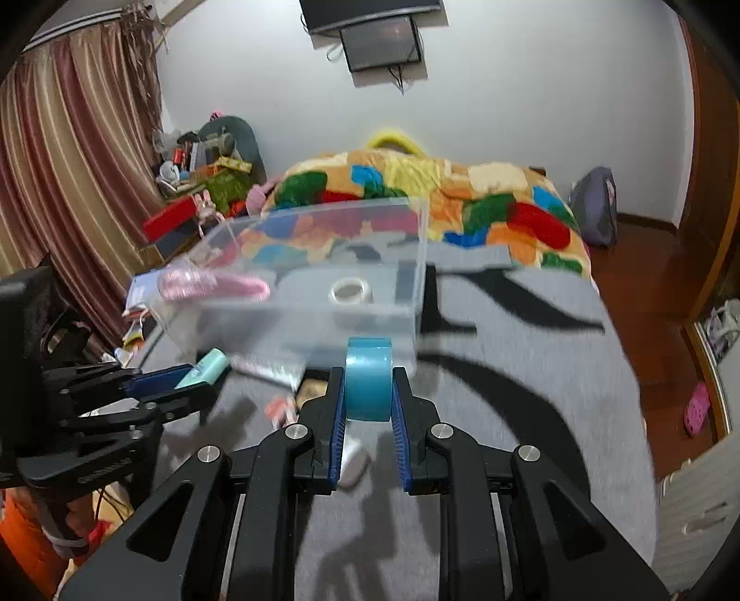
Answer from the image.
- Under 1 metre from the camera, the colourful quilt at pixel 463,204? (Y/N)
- Y
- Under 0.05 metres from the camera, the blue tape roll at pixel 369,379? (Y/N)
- N
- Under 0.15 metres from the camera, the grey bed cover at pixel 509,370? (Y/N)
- N
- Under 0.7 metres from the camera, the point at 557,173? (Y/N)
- N
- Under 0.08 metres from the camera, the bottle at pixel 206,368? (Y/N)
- N
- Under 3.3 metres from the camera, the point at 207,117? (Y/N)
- Y
